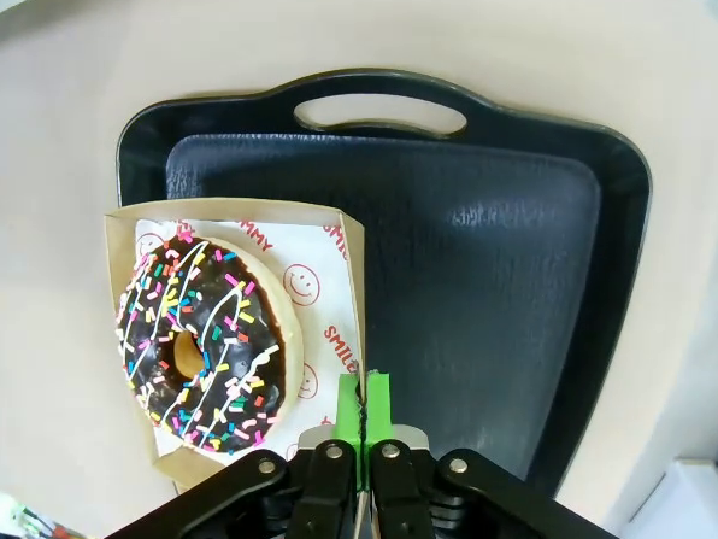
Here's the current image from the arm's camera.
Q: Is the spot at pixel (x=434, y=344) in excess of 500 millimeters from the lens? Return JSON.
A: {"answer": false}
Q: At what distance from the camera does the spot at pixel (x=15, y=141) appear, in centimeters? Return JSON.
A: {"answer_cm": 24}
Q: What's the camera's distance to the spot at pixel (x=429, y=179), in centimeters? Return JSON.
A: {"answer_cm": 22}
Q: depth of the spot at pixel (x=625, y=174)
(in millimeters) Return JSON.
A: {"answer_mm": 196}
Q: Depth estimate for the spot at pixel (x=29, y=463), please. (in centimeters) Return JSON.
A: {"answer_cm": 38}
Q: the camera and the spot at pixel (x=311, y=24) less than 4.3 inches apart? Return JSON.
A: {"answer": false}
